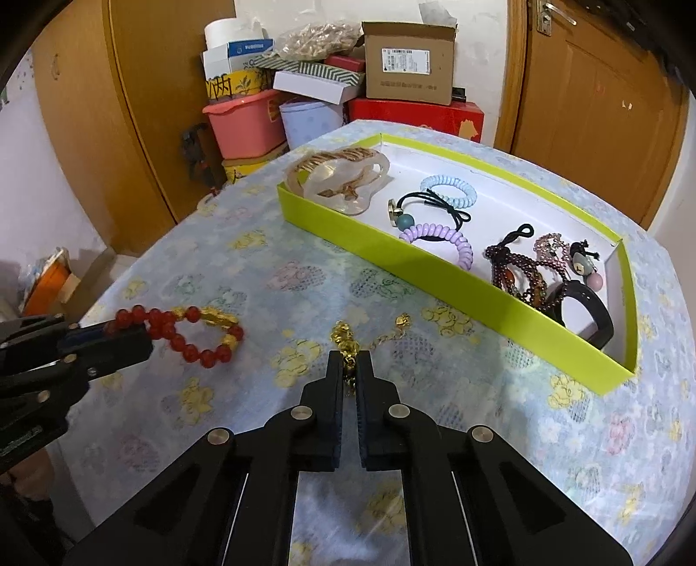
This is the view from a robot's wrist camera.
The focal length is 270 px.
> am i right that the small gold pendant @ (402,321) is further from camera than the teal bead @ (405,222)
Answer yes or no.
No
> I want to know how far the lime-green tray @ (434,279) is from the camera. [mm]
147 mm
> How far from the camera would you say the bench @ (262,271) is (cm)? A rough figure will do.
18 cm
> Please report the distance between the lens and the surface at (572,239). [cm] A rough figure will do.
18 cm
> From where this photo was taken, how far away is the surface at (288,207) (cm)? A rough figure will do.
20 cm
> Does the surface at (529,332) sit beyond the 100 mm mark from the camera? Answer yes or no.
Yes
